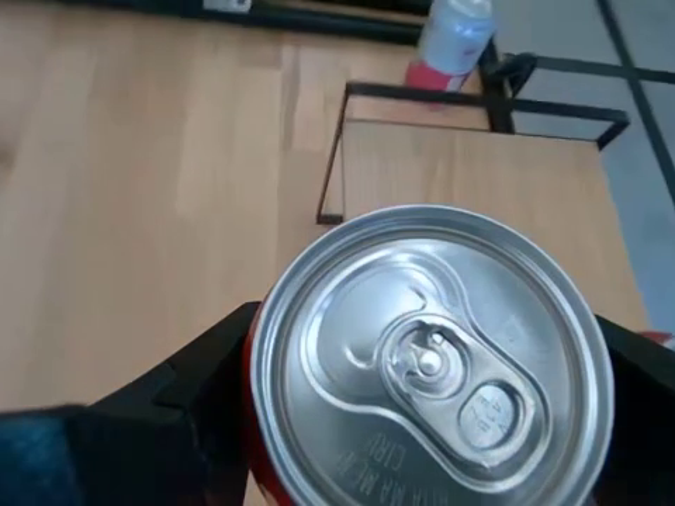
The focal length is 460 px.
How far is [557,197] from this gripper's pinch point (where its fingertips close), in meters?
0.26

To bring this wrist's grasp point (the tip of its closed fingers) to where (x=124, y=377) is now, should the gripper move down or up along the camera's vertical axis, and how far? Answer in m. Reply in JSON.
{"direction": "down", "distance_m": 0.079}

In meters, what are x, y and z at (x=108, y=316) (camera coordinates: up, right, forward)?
(-0.052, -0.187, 0.382)

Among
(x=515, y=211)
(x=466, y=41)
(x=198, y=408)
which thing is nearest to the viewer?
(x=198, y=408)

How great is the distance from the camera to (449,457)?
0.07 metres

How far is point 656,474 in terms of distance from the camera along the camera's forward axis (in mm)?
63

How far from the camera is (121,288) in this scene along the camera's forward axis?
39.2 centimetres

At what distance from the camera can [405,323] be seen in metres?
0.07

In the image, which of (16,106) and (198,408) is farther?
(16,106)

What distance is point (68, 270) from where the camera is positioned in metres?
0.39

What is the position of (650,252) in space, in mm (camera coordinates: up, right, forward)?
(2, 1066, 1501)

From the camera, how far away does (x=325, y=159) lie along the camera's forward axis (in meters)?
0.48

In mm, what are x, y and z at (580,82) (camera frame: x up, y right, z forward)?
(699, 994, 1816)

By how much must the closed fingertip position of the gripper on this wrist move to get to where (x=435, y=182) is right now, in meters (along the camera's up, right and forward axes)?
(0.066, 0.051, 0.199)

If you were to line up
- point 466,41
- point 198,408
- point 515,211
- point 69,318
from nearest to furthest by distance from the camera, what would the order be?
point 198,408, point 515,211, point 69,318, point 466,41

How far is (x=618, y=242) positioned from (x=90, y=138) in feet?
1.52

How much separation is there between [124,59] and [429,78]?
1.062 feet

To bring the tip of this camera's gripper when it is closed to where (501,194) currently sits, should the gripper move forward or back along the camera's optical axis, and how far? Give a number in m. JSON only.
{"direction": "forward", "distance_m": 0.202}

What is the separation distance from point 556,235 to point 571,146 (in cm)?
8.2

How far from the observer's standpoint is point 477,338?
7.4 cm

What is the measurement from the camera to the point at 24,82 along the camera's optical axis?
1.509 ft

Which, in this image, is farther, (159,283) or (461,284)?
(159,283)

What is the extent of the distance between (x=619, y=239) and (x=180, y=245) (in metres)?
0.35

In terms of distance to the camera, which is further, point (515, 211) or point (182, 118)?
point (182, 118)

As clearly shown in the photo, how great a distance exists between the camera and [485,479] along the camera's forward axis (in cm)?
6.7

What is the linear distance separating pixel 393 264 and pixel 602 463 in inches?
1.82

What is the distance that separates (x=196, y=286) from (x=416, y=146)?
0.22 meters
